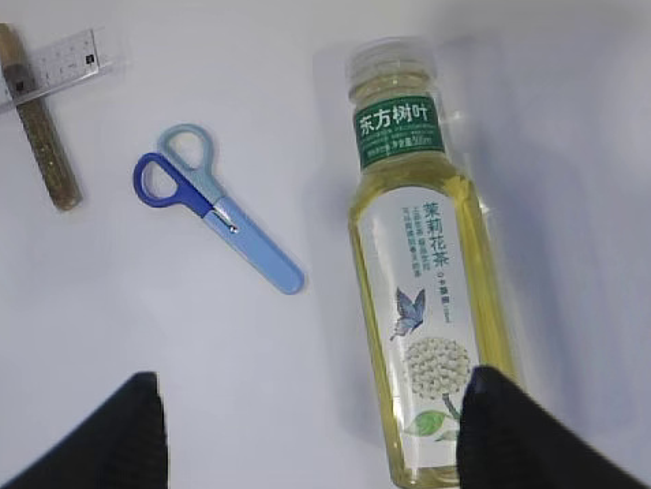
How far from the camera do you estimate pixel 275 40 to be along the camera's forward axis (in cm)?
38.4

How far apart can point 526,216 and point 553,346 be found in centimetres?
6.5

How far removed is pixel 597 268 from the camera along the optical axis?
32.7 centimetres

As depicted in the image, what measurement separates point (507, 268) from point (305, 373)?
0.119 metres

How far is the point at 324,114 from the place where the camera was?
37.2 centimetres

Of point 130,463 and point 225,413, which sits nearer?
point 130,463

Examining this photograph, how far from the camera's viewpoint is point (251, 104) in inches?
15.11

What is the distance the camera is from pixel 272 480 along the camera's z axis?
357mm

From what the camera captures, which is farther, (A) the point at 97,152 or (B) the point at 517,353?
(A) the point at 97,152

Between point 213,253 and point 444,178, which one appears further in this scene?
point 213,253

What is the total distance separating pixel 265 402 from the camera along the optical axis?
1.191 ft

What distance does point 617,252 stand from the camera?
325 mm

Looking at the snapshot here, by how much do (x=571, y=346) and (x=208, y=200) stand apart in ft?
0.676

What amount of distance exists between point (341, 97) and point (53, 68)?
7.33 inches

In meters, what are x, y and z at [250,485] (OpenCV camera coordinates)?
(-0.040, 0.130, 0.360)

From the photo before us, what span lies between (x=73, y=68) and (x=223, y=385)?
0.216 metres

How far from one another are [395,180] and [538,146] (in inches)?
3.55

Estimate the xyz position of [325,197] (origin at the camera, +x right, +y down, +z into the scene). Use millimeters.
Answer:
(0, -26, 366)

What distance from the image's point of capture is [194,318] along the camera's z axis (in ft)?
1.243

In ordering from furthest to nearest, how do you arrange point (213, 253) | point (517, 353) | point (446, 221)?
point (213, 253) → point (517, 353) → point (446, 221)

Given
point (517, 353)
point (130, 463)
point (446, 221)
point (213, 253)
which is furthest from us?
point (213, 253)

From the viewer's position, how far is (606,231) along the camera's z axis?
327 millimetres

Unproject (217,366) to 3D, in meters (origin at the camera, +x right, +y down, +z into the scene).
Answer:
(-0.060, 0.068, 0.372)
